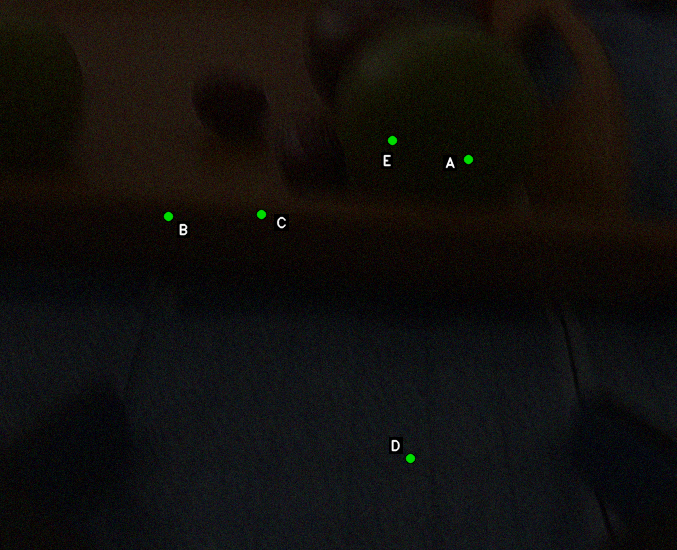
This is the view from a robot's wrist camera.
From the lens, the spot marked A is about nineteen centimetres away.
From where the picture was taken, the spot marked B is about eighteen centimetres away.
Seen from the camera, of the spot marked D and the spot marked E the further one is the spot marked E.
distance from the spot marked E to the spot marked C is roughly four centimetres
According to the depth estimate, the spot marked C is eighteen centimetres from the camera.
